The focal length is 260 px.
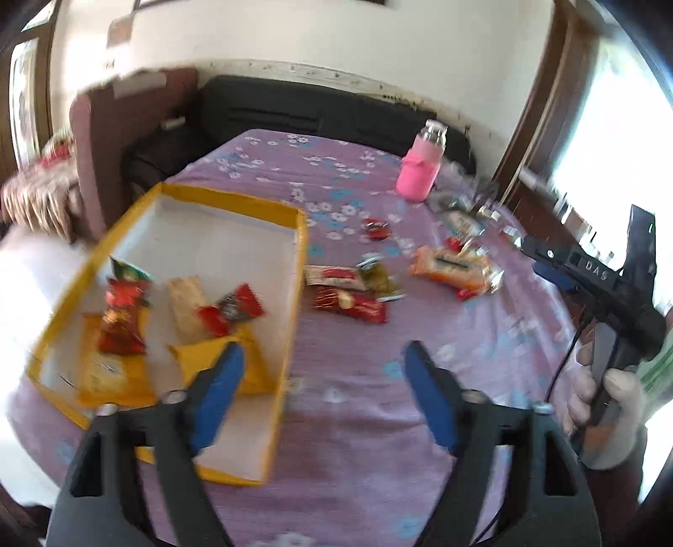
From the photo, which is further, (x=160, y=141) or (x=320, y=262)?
(x=160, y=141)

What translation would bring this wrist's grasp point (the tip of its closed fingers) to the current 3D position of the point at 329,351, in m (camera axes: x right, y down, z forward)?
(0.005, 0.041, 0.123)

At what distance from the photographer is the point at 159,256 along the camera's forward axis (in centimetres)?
27.1

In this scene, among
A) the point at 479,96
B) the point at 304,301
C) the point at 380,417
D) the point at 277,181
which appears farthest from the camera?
the point at 479,96

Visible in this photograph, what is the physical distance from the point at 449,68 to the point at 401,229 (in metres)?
1.666

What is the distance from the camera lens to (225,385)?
0.090m

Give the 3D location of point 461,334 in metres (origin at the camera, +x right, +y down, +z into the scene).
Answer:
(0.185, 0.078, 0.310)

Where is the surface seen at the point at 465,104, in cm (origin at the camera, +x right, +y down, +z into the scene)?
(99.8, -121.3, 134.0)

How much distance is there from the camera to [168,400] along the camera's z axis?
2.72 inches

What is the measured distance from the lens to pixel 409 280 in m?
0.360

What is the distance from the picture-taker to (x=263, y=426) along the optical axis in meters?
0.184

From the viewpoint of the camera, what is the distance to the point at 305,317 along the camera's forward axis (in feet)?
0.908

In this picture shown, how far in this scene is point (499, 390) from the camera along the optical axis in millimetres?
256

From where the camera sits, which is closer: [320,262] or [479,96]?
[320,262]

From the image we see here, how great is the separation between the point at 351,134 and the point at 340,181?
1.090 metres

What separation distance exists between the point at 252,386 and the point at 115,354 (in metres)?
0.127

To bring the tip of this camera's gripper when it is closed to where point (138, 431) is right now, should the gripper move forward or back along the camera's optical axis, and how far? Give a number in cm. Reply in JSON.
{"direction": "back", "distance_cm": 7.5}

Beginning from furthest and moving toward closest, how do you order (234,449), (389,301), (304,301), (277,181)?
1. (277,181)
2. (389,301)
3. (304,301)
4. (234,449)

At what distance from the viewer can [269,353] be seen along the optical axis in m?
0.233

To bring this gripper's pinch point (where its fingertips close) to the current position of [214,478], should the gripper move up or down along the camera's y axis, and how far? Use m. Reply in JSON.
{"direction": "down", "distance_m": 0.095}

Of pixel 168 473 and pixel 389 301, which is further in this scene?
pixel 389 301

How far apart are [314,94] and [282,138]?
938 millimetres

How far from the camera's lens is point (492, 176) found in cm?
145.0

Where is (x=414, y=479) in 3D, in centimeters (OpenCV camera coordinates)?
(8.2, 18.5, 17.2)

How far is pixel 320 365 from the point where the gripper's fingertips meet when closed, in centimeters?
12.2

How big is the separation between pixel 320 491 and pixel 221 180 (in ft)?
1.510

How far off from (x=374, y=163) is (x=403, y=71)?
1267 mm
